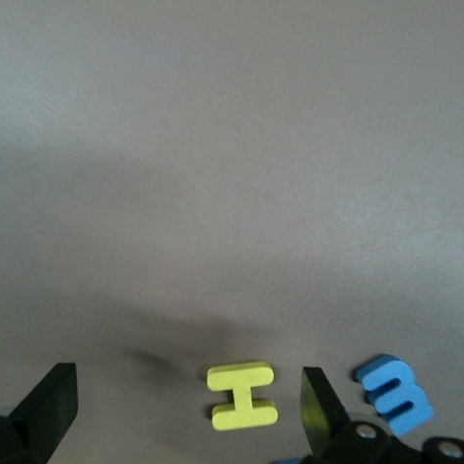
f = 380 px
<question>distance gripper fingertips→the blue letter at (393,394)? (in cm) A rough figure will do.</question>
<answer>That's about 10 cm.</answer>
